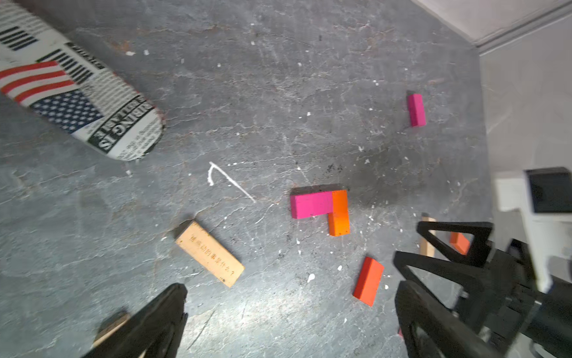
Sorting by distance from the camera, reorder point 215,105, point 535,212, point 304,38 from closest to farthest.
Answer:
point 535,212
point 215,105
point 304,38

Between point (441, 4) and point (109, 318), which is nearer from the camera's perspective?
point (109, 318)

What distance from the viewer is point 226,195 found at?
0.256 meters

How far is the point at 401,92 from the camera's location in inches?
16.92

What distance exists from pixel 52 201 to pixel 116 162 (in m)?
0.053

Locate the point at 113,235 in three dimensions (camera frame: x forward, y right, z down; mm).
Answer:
(206, -158, 48)

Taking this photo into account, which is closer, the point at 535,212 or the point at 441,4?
the point at 535,212

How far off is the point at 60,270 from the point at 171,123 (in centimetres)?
15.0

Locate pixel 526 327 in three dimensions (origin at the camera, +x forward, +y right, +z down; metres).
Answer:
(0.184, 0.206, 0.119)

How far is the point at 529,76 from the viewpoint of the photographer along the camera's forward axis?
0.578 meters

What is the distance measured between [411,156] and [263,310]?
1.237 ft

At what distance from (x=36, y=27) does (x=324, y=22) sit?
0.331 meters

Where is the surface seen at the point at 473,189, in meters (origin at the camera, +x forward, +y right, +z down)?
(0.550, 0.483, 0.026)

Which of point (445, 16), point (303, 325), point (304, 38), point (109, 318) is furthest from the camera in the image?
point (445, 16)

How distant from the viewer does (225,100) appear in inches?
10.28

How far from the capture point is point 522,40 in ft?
1.925

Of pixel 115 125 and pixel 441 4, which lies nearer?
pixel 115 125

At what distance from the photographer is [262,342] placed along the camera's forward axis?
265 mm

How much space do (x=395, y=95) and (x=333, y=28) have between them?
0.559ft

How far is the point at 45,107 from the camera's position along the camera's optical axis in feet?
0.538

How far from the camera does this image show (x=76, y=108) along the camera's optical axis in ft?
0.567

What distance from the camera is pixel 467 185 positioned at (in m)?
0.538

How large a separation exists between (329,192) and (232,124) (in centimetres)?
15.5
